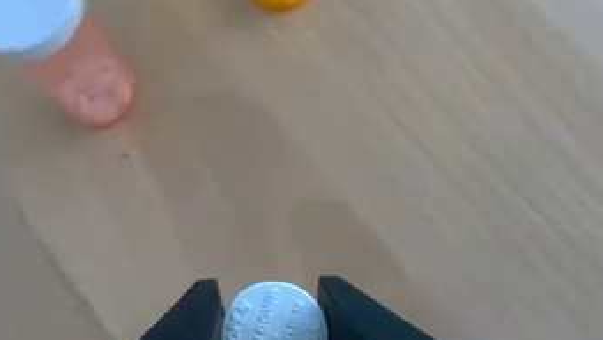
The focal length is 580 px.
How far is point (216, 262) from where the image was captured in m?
0.169

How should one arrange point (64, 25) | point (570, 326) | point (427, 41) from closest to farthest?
point (64, 25), point (570, 326), point (427, 41)

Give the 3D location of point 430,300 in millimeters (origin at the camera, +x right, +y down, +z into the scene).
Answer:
(37, 38, 171)

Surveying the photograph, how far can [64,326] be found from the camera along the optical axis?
303 mm

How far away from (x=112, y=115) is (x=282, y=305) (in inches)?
4.09

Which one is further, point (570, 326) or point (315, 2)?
point (315, 2)

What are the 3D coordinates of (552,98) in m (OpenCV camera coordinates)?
(0.075, -0.021, 0.187)

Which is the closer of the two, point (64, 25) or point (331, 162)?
point (64, 25)

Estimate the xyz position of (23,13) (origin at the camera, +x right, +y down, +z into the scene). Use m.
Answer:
(-0.061, -0.034, 0.119)

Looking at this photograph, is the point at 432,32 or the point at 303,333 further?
the point at 432,32

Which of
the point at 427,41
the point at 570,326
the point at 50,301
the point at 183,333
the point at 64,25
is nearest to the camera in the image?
the point at 183,333

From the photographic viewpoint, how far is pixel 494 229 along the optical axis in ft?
0.579

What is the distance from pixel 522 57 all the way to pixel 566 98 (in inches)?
0.71

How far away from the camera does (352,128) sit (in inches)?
7.21

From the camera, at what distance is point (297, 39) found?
0.190 meters

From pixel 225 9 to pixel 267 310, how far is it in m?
0.125

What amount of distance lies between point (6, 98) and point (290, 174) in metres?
0.097

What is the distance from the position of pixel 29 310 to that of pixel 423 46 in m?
0.253

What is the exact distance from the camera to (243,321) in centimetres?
9.5

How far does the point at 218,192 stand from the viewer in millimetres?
176

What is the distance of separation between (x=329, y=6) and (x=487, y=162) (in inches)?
2.76

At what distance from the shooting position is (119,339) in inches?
6.36

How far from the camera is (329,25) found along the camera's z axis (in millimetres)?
192
